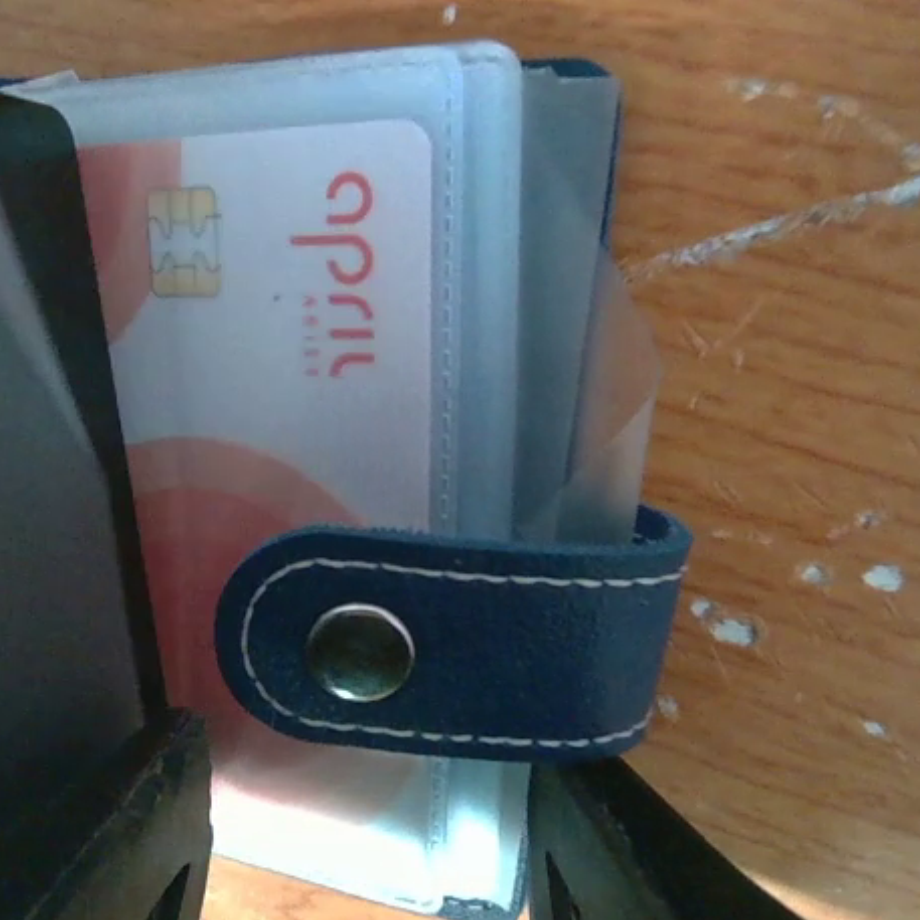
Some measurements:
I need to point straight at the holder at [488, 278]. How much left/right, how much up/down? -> 0.010 meters right, 0.056 meters up
